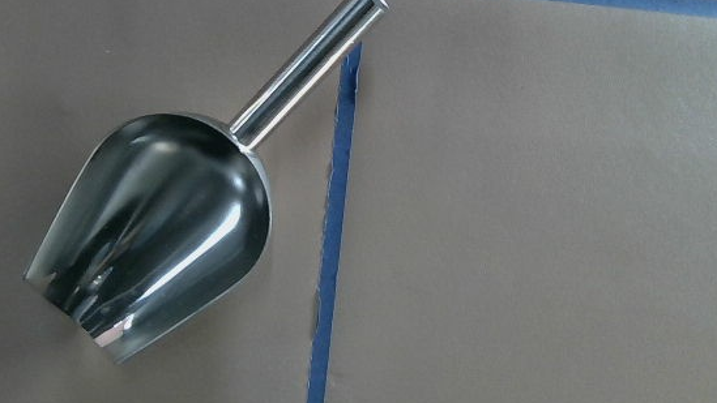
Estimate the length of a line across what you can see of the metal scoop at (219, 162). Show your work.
Real size ≈ 23.4 cm
Endpoints: (68, 313), (382, 0)
Apparent size = √((382 - 68)² + (313 - 0)²) = 443 px
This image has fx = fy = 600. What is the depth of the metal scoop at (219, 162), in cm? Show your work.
Distance from the camera = focal length · real size / apparent size = 600 · 23.4 / 443 = 31.7 cm
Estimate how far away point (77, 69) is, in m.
0.33
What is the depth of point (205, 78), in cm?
33.3
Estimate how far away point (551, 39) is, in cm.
33.4
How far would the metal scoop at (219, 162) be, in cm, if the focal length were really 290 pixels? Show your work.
Distance from the camera = focal length · real size / apparent size = 290 · 23.4 / 443 = 15.3 cm
